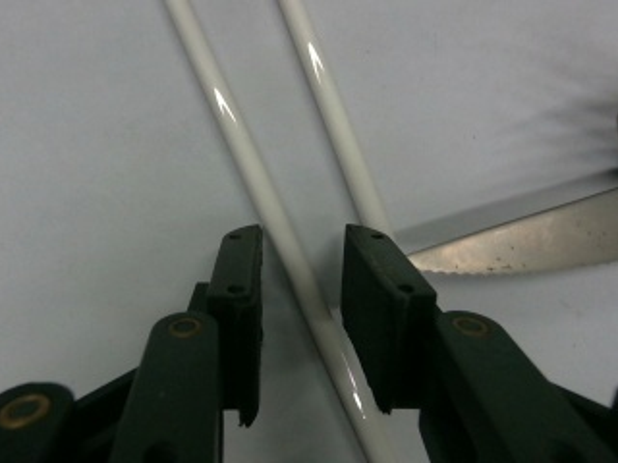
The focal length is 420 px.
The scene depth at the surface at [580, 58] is 5 inches.
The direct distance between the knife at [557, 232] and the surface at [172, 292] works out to 4 inches.
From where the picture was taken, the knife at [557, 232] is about 4 inches away.
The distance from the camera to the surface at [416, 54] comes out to 4 inches.
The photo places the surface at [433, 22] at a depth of 4 inches.
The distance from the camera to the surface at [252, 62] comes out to 4 inches.
